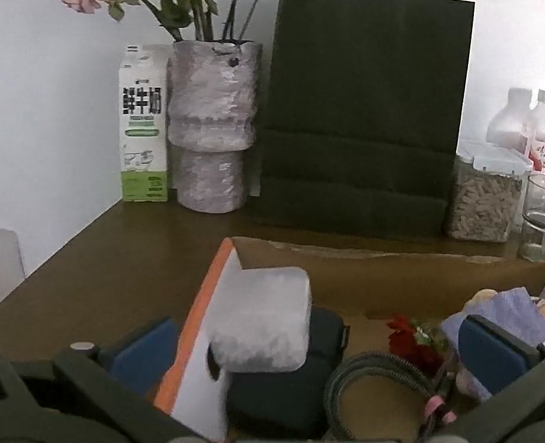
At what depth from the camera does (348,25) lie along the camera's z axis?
20.29 inches

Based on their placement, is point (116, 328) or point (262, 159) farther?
point (262, 159)

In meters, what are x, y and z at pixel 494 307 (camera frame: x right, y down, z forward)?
(0.174, 0.070, 0.314)

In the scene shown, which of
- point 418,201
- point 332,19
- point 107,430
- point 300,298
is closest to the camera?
point 107,430

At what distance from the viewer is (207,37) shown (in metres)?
0.546

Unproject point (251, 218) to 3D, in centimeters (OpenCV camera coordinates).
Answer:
(-3.0, -0.4, 63.5)

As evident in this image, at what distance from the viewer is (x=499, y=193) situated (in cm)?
55.3

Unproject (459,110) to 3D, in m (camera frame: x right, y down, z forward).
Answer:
(0.235, -0.141, 0.511)

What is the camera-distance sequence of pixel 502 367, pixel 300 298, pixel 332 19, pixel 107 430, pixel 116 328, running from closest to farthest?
pixel 107 430
pixel 502 367
pixel 300 298
pixel 116 328
pixel 332 19

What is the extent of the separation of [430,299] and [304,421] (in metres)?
0.202

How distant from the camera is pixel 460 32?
1.563 feet

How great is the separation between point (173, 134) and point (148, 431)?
572 millimetres

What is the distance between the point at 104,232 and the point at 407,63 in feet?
1.474

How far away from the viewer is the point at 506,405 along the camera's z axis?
66mm

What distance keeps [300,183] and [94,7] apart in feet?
1.173

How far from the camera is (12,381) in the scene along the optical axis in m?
0.074

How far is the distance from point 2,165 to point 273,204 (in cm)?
62.1

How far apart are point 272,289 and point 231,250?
76 millimetres

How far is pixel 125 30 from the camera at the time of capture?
0.668 metres

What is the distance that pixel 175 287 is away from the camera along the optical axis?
1.509 ft

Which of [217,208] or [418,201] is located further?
[217,208]

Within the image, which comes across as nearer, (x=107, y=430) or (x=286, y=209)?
(x=107, y=430)

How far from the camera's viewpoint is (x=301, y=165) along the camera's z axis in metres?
0.588
